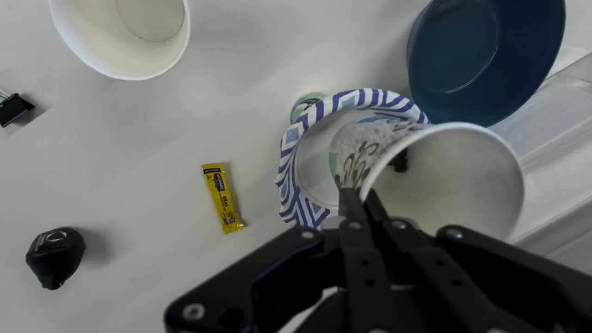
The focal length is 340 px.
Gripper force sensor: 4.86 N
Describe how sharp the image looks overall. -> Slightly soft
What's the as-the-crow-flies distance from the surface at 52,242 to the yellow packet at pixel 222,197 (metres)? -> Approx. 0.201 meters
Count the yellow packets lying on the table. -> There is one yellow packet on the table.
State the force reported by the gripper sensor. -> 4.86 N
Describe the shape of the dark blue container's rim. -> The rim of the dark blue container is rounded.
